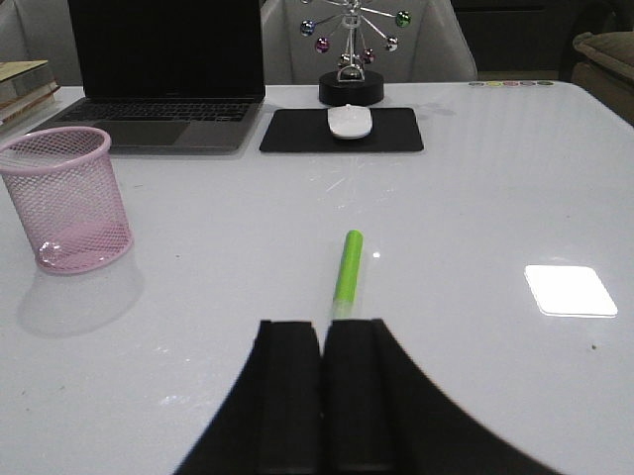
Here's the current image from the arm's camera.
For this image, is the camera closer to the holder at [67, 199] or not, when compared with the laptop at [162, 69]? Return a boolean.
true

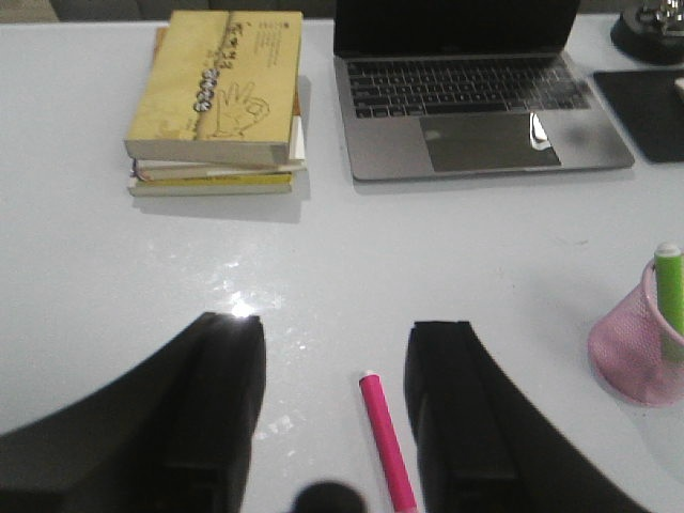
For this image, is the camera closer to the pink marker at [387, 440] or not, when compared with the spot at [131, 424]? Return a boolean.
false

